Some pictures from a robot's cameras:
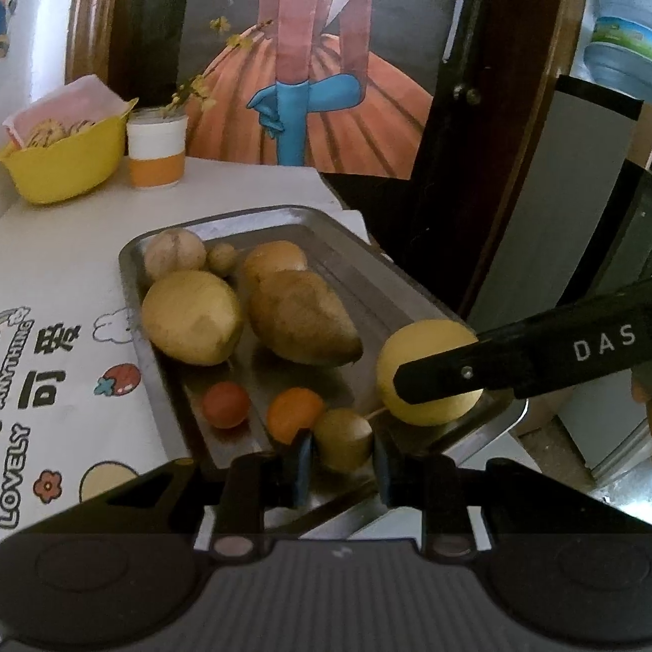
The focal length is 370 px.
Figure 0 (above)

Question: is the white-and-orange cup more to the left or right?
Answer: left

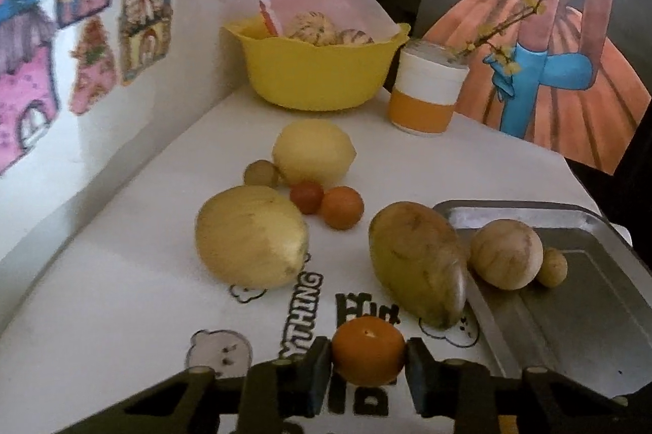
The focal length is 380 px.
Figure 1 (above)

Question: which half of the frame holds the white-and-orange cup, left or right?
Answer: right

